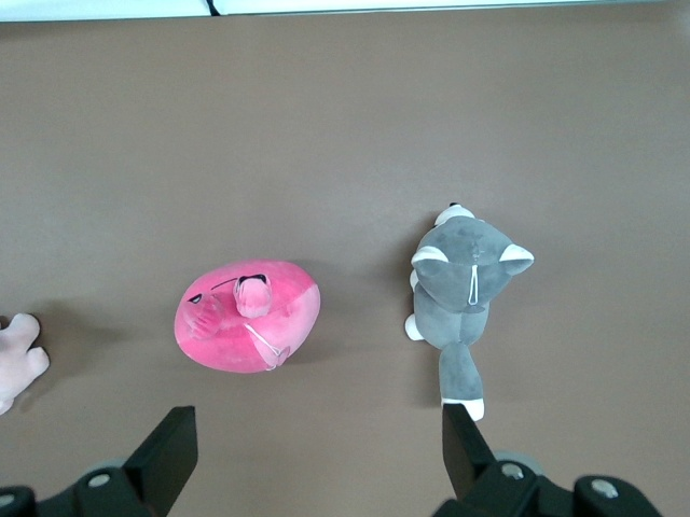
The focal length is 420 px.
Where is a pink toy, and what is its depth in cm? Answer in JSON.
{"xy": [245, 315], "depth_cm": 45.0}
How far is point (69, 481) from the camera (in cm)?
63.3
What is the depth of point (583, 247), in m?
0.623
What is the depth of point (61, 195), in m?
0.620
